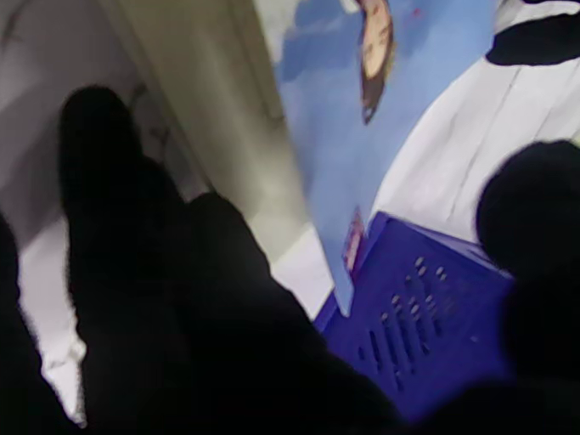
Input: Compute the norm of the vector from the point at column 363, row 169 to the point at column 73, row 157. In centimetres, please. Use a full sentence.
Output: A string stretched from the point at column 363, row 169 to the point at column 73, row 157 would measure 13.4 cm.
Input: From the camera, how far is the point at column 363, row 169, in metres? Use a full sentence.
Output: The range from the camera to the point at column 363, row 169 is 0.206 m.
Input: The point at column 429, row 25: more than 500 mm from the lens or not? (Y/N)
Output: N
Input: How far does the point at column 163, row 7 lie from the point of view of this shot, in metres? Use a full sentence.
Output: The distance between the lens and the point at column 163, row 7 is 0.114 m.
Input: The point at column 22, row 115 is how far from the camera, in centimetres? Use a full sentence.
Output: The point at column 22, row 115 is at a depth of 10.0 cm.
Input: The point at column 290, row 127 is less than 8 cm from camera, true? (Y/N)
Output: N
